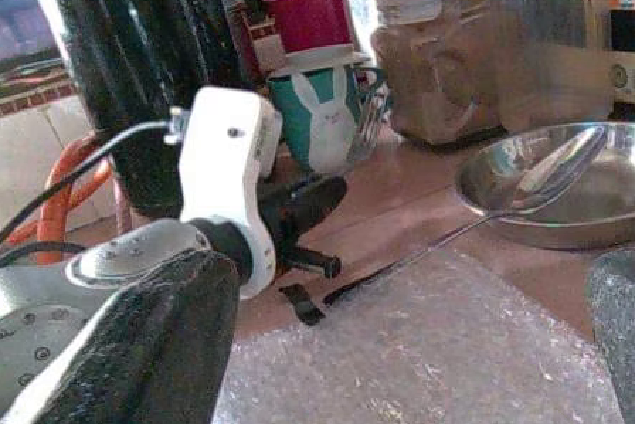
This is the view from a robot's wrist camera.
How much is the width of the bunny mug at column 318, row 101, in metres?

Roughly 0.086 m.

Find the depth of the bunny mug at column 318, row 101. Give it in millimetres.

Depth: 508 mm.

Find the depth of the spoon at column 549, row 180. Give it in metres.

Somewhere near 0.334 m.

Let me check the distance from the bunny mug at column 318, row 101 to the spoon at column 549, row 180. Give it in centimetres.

Approximately 24.9 cm.

